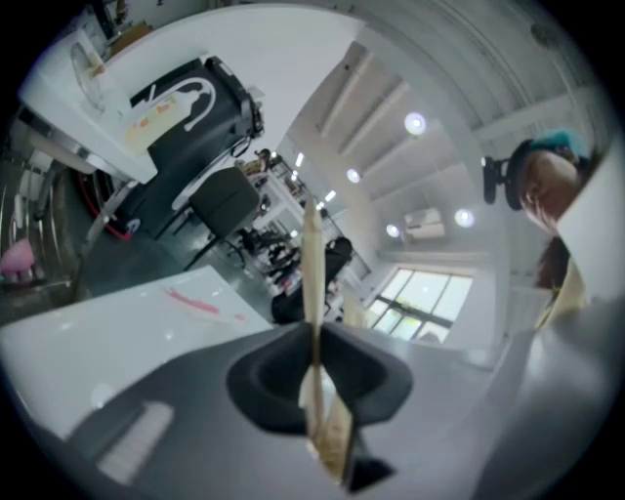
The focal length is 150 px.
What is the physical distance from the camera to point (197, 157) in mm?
622

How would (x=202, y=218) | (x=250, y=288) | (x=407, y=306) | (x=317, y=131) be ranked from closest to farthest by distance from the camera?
(x=202, y=218) → (x=250, y=288) → (x=407, y=306) → (x=317, y=131)

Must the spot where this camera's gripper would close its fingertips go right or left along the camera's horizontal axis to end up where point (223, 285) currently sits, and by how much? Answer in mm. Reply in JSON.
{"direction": "left", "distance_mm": 229}

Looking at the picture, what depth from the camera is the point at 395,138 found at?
3.907 meters

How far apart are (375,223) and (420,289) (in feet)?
11.213

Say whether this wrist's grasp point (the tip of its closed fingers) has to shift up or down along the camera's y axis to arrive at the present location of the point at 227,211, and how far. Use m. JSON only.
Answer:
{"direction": "up", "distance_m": 0.311}

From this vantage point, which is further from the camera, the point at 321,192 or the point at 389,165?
the point at 321,192

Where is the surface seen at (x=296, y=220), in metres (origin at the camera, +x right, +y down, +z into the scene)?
(-0.712, -1.191, 5.735)

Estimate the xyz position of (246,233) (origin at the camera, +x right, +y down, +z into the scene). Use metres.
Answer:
(-1.188, -0.285, 2.433)

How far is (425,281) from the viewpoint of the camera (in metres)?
4.555

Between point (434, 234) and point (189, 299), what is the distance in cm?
611.1

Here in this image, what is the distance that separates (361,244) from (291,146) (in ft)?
17.560

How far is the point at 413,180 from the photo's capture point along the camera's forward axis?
4310mm

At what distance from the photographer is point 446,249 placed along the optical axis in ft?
12.791

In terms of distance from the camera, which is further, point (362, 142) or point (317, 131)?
point (317, 131)

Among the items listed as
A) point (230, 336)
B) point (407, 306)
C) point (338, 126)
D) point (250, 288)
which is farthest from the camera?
point (338, 126)

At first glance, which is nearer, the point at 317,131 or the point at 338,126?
the point at 338,126

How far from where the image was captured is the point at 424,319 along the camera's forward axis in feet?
11.699

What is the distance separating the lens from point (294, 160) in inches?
226.38

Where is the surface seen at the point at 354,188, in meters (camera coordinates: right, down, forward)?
(1.788, -2.695, 6.056)

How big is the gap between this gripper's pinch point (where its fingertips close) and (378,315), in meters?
5.789

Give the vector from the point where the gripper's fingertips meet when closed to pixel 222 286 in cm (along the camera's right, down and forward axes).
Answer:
(-22.8, 3.4, 20.2)

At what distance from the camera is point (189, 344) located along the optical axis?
0.127 metres

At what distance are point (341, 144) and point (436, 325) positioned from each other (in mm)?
7579

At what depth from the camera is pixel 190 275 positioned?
23.1 cm

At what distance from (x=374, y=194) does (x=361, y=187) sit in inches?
25.30

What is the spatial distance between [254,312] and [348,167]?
6939mm
